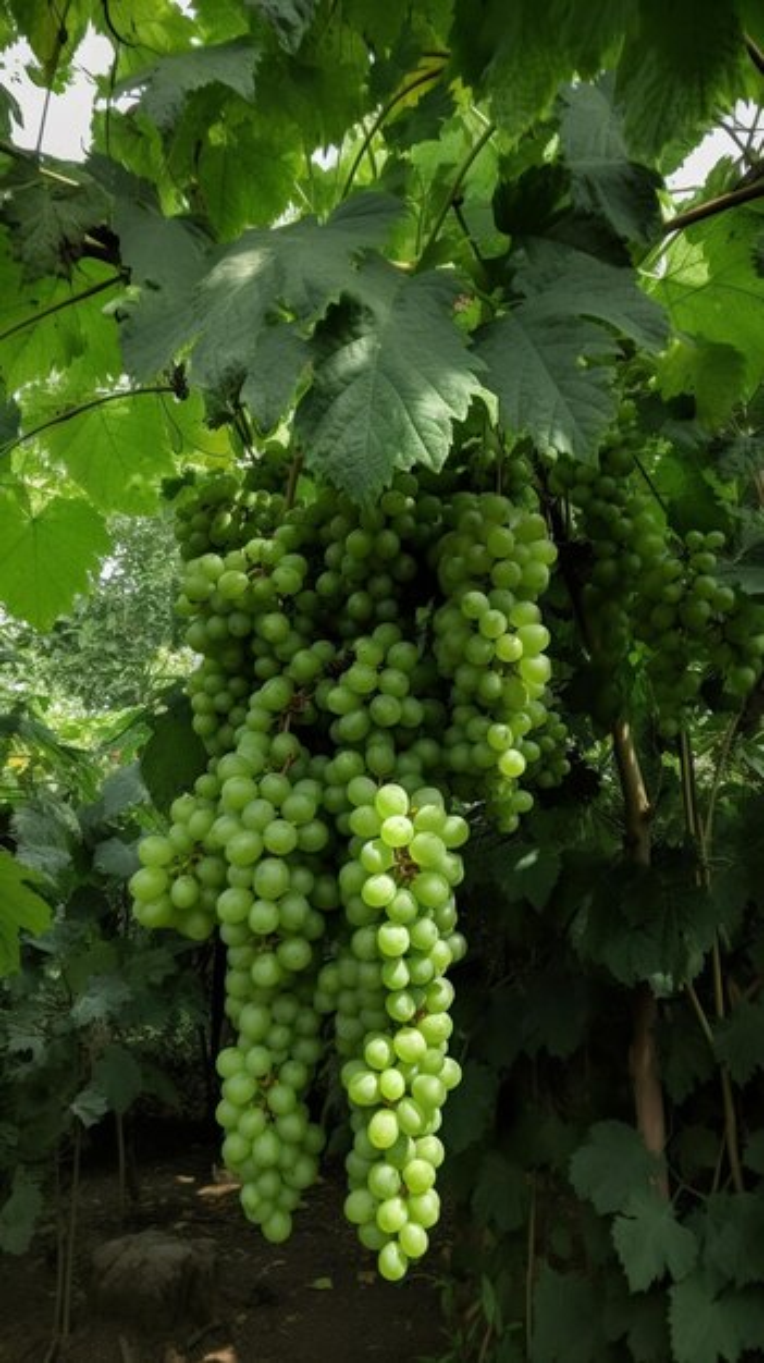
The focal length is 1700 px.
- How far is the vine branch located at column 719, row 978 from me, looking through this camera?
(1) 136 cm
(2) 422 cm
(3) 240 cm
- 1
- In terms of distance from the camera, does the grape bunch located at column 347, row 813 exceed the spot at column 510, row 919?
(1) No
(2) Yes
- 1
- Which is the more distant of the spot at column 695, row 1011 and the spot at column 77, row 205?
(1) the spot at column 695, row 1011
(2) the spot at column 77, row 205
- 1
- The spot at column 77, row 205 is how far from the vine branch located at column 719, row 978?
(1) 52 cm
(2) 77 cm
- 2
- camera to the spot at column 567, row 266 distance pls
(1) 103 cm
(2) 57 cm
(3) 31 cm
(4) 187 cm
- 1
